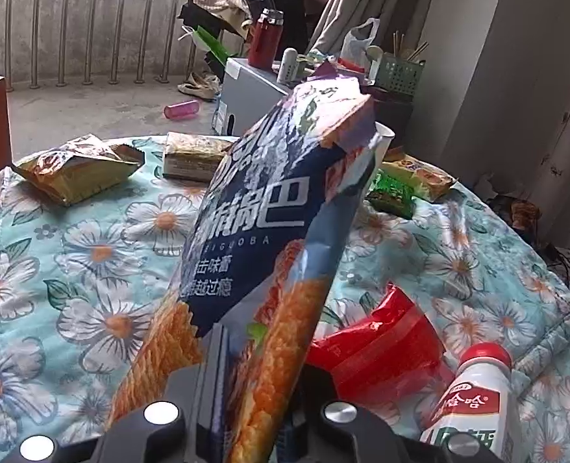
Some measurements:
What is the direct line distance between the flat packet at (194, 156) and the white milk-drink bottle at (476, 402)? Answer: Just about 30.8 cm.
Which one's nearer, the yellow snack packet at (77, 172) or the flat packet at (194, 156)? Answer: Looks like the yellow snack packet.
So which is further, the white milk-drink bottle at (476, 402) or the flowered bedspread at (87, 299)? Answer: The flowered bedspread, it's more distant.
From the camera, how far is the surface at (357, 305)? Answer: About 28.6 cm.
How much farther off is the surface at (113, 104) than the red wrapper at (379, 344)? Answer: The surface at (113, 104) is 150.6 cm farther back.
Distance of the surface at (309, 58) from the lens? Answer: That's 122.8 cm.
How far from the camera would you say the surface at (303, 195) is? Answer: The camera is 11.0 cm from the surface at (303, 195).
